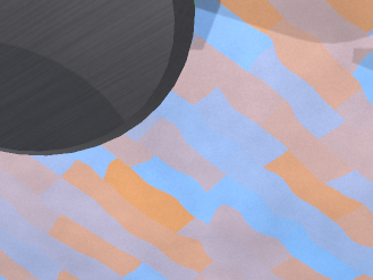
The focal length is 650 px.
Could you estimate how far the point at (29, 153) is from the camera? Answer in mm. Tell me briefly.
That's 140 mm.
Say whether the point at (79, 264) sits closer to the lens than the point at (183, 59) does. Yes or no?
no
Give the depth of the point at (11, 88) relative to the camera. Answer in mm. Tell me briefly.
The depth is 127 mm.
